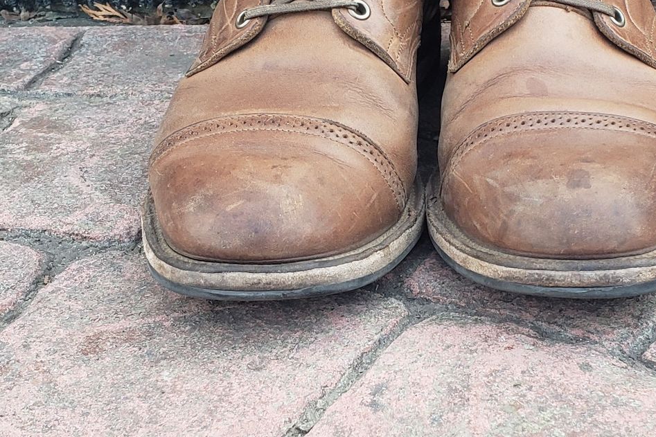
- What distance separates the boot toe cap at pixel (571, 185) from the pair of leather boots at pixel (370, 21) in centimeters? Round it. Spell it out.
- thirteen centimetres
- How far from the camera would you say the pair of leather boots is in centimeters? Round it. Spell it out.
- fifty-eight centimetres
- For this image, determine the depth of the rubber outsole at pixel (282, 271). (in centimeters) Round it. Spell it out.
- fifty-two centimetres
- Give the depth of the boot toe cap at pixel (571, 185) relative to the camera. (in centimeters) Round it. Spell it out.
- fifty-one centimetres
